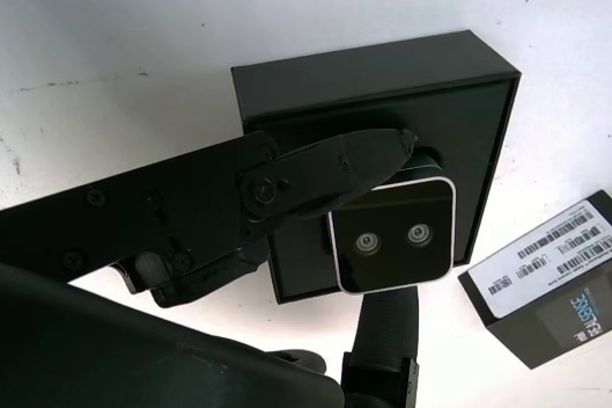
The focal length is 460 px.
Width of the white barcode label at x=577, y=240 please. Report lengths in centimetres. Answer in JSON.
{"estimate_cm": 3.2}
how far apart the black box at x=577, y=276 and the white barcode label at x=577, y=240
Report lengths in centimetres. Answer in JSON.
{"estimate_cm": 1.9}
What is the distance between the camera and the white barcode label at x=577, y=240 (centimetres)? Answer in JSON.
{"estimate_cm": 23.9}
How far is the black box at x=577, y=276 from me, looking through this camera (centimetres)? Answer in JSON.
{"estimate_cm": 23.5}
